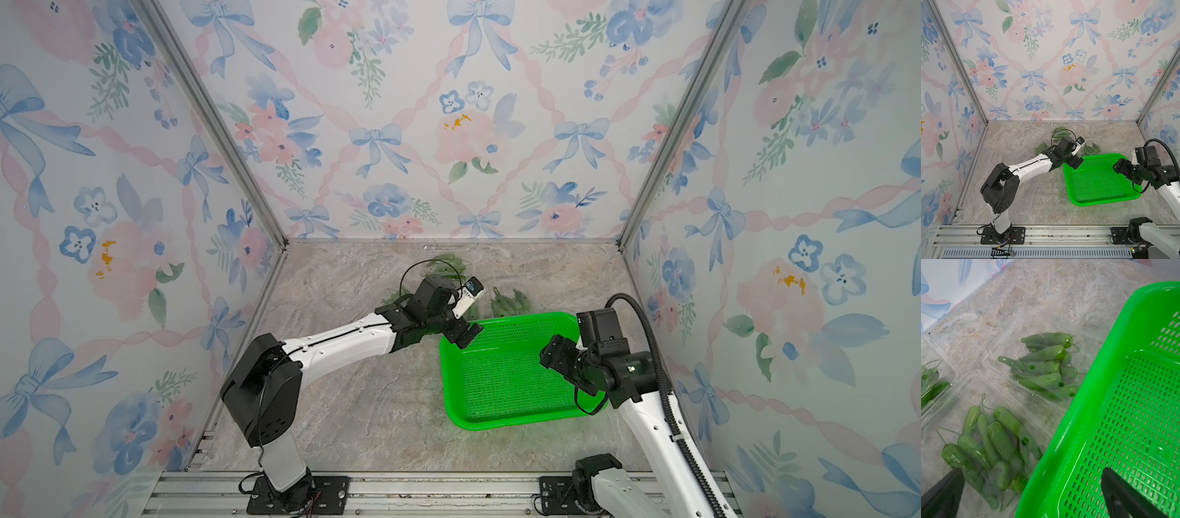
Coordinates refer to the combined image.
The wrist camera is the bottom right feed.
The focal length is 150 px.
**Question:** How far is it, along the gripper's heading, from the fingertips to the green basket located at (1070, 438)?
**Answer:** roughly 4.4 cm

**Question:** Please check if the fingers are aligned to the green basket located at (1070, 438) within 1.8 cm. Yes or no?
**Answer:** no

